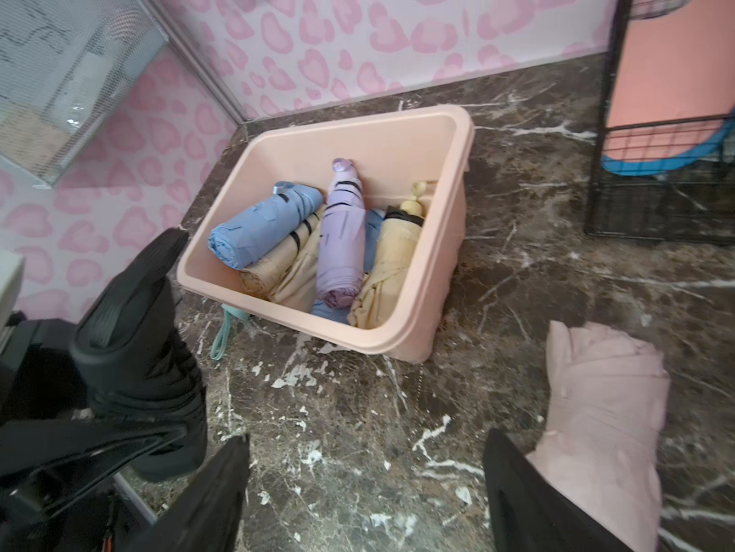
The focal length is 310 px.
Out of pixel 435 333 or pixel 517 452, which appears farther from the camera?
pixel 435 333

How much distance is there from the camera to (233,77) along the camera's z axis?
28.54 inches

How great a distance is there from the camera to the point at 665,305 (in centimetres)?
28.1

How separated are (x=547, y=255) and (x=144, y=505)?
1.909 feet

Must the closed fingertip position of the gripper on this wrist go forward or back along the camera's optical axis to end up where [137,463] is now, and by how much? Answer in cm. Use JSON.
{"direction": "forward", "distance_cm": 7.2}

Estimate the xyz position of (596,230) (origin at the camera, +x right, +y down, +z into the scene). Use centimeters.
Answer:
(23.1, -4.3, 32.8)

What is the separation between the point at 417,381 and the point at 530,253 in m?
0.176

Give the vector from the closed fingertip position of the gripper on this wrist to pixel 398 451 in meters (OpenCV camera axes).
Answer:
(0.031, 0.111, 0.215)

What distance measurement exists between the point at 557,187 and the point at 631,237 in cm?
8.9

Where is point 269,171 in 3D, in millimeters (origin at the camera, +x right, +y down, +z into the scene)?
(-138, -136, 424)

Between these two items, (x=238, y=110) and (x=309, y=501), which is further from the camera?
(x=238, y=110)

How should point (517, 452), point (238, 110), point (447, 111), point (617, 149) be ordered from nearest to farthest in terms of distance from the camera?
1. point (517, 452)
2. point (447, 111)
3. point (617, 149)
4. point (238, 110)

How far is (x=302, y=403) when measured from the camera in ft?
1.221

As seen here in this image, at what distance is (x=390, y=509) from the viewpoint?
290 millimetres

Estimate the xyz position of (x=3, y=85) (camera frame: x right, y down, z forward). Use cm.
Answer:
(-51.8, -25.2, 40.6)

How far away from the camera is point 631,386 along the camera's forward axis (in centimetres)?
22.0

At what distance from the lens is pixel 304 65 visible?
2.062 feet

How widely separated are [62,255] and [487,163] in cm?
76.8

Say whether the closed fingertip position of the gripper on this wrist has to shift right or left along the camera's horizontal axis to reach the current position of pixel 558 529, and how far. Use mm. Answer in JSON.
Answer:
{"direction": "right", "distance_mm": 39}

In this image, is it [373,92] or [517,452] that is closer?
[517,452]

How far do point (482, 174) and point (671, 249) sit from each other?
0.660 feet

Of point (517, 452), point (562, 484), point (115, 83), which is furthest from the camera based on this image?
point (115, 83)

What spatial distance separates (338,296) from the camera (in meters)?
0.326

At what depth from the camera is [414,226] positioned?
354 mm

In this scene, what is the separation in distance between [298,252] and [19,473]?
1.031 feet

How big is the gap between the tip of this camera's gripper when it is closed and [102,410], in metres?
0.135

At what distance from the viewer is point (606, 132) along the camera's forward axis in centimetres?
29.0
